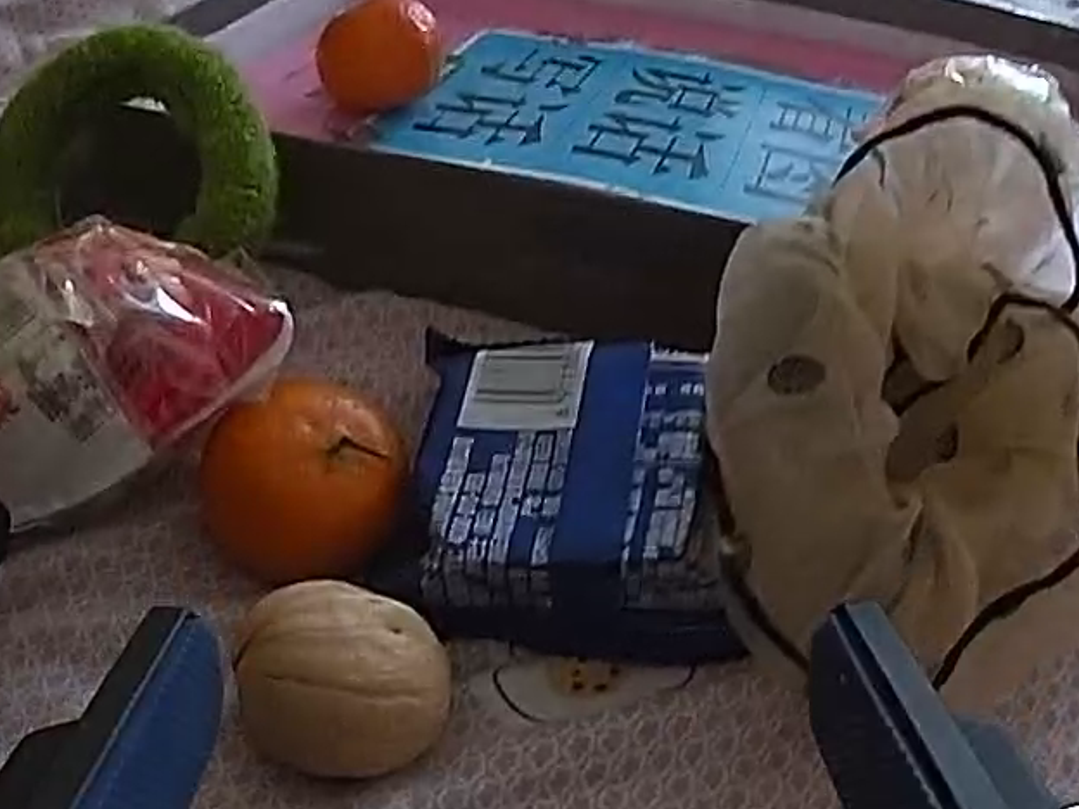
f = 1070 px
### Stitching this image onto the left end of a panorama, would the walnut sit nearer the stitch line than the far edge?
no

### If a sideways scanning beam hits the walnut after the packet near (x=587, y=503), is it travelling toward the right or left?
left

